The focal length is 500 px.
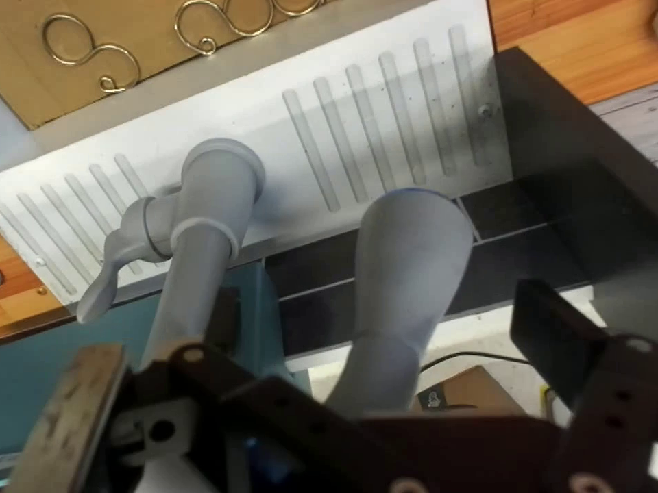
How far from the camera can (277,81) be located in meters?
0.27

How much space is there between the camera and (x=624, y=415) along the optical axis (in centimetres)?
9.0

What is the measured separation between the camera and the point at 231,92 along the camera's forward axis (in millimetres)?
277

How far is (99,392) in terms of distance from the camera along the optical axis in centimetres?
9.6

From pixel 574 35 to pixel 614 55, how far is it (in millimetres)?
25

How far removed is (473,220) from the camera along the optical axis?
11.40 inches

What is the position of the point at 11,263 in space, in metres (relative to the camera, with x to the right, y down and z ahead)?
(-0.224, 0.012, 0.342)

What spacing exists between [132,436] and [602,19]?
273 mm

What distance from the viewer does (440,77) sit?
0.27 metres

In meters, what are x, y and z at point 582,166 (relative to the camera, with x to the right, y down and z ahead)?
(0.094, -0.030, 0.194)

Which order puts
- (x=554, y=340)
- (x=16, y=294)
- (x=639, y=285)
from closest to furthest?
(x=554, y=340) < (x=639, y=285) < (x=16, y=294)

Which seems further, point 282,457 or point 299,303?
point 299,303

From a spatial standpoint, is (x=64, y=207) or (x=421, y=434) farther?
(x=64, y=207)

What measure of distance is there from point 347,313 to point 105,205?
0.18 metres

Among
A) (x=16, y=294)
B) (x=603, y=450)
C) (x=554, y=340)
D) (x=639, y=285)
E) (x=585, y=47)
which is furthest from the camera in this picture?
(x=16, y=294)

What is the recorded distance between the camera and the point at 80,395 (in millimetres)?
95

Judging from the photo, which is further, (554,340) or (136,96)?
(136,96)

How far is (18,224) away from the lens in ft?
1.06

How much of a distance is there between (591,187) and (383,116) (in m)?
0.12

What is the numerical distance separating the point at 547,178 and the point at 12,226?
1.068 ft

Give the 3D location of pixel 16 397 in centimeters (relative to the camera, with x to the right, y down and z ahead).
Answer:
(-16.5, 8.0, 25.6)

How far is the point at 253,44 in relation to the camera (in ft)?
1.08

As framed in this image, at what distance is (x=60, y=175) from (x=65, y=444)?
268 millimetres
